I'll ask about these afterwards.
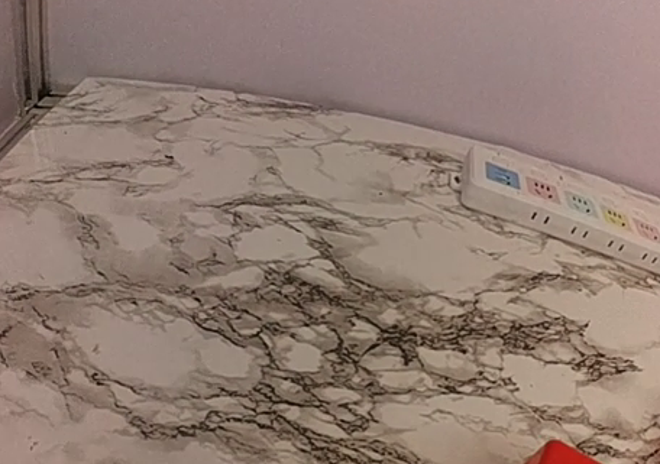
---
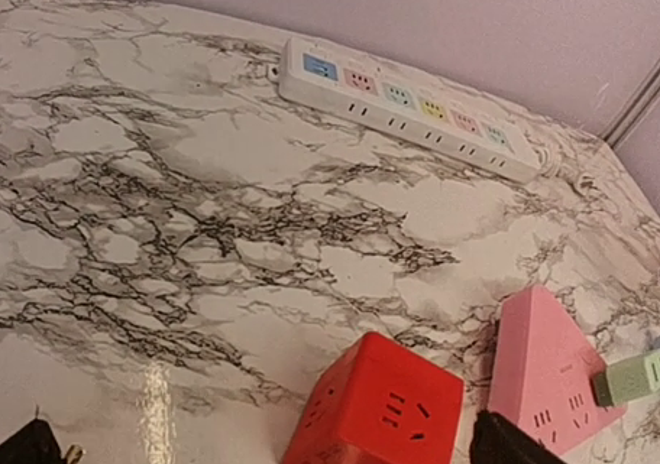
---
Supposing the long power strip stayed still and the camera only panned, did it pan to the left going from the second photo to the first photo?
yes

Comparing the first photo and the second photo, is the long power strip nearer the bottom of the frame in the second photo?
no

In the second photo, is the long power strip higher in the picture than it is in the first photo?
yes

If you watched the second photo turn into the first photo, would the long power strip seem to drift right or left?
right

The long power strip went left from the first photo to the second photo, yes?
yes

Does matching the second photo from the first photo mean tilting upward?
no

